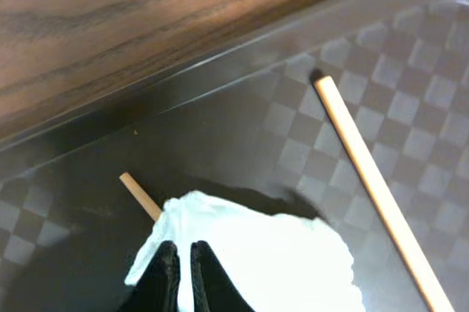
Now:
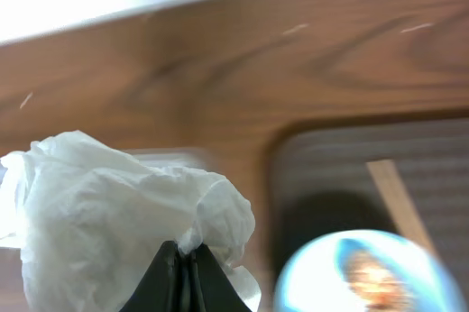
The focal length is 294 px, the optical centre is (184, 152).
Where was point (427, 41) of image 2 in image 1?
out of view
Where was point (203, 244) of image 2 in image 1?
on the gripper
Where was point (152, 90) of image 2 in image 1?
out of view
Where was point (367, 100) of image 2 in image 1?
[88, 45]
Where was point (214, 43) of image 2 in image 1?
out of view
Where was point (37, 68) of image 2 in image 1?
out of view
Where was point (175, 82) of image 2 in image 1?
out of view
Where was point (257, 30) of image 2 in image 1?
out of view
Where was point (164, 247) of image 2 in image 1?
on the gripper
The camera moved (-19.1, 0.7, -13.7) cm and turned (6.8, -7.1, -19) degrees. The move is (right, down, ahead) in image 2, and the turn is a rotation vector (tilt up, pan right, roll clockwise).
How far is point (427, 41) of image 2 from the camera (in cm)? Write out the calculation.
In image 1: out of view, so can't triangulate
Depth by eye: about 28.5 cm
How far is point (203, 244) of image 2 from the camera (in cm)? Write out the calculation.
In image 1: it moves with the camera, so can't triangulate
Depth by eye: about 8.7 cm
